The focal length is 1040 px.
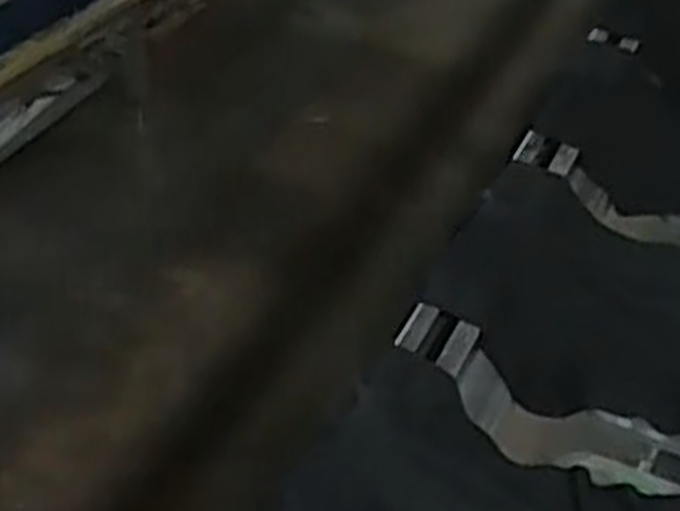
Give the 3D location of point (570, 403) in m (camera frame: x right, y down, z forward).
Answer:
(0.141, 0.091, 0.637)

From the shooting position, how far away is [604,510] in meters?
0.581

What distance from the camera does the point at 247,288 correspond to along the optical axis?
1631mm

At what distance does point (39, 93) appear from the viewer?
1.666 m

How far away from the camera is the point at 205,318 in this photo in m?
1.622

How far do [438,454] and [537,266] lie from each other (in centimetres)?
16.6

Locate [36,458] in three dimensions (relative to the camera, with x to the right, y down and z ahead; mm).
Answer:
(-432, 289, 1489)

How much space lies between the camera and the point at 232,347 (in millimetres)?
1563

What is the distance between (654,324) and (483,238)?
12.3cm

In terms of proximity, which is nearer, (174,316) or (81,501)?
(81,501)

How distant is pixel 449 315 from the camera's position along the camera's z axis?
2.153 ft

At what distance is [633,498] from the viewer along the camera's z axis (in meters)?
0.587

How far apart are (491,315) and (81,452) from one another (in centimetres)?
99.8

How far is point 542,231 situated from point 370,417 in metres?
0.212

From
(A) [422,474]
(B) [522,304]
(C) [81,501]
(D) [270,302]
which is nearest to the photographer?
(A) [422,474]

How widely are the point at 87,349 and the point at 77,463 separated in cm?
25.2

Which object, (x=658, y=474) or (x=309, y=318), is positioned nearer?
(x=658, y=474)

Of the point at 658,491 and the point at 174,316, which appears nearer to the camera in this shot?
the point at 658,491

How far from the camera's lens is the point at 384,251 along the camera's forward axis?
1506 mm

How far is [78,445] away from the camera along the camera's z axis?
1511 mm

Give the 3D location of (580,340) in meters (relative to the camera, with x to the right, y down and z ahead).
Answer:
(0.153, 0.054, 0.660)

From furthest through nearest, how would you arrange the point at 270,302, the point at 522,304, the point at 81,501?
the point at 270,302
the point at 81,501
the point at 522,304

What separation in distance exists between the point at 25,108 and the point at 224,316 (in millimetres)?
462
